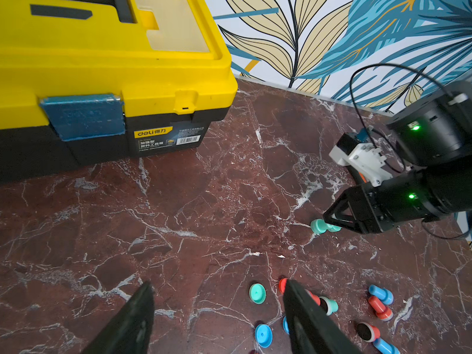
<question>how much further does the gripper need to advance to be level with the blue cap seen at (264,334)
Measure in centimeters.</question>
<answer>10.5</answer>
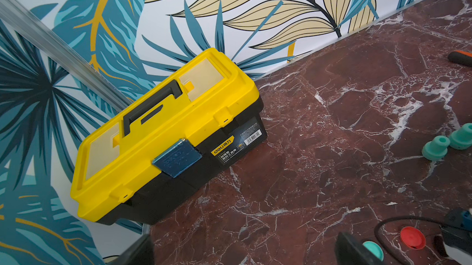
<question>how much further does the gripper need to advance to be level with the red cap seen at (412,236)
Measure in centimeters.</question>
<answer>10.9</answer>
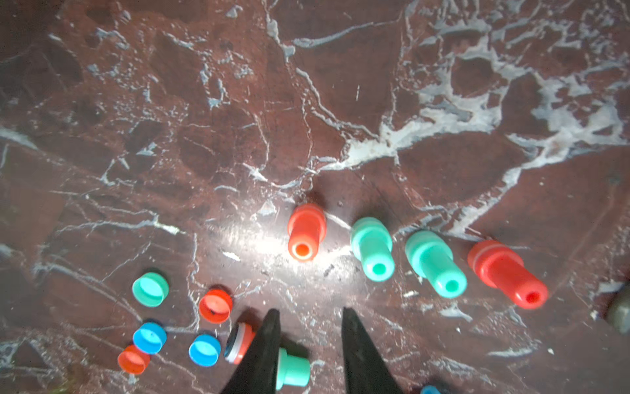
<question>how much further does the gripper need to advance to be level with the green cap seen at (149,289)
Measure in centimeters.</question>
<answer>6.9</answer>
